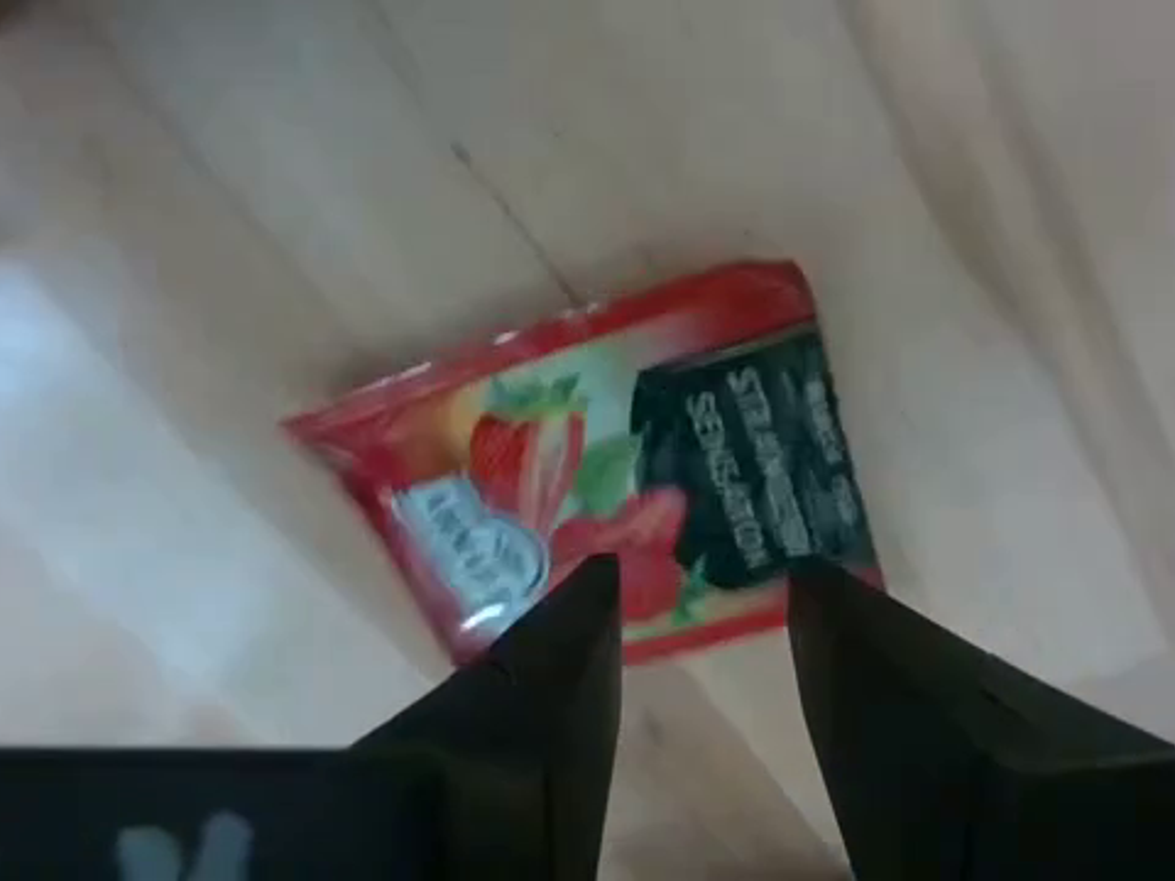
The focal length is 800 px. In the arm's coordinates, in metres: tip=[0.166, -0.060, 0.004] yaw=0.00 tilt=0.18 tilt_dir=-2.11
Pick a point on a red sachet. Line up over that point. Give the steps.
Red sachet: at (615, 502)
Going straight down, the gripper lands at: (708, 526)
Error right in the picture ≈ -0.014 m
Error up in the picture ≈ 0.004 m
Picture right, in the arm's axes = (cos(yaw), sin(yaw)) = (cos(0.00), sin(0.00)) = (1.000, 0.000)
Picture up, in the arm's axes = (-sin(yaw), cos(yaw)) = (0.000, 1.000)
Move = error right × picture right + error up × picture up = -0.014 × (1.000, 0.000) + 0.004 × (0.000, 1.000) = (-0.014, 0.004) m
Target = tip + move = (0.166, -0.060) + (-0.014, 0.004) = (0.152, -0.056) m
Distance to move = √((-0.014)² + 0.004²) = 0.015 m
Already lined up (within 0.02 m)? 0.015 < 0.02, so yes
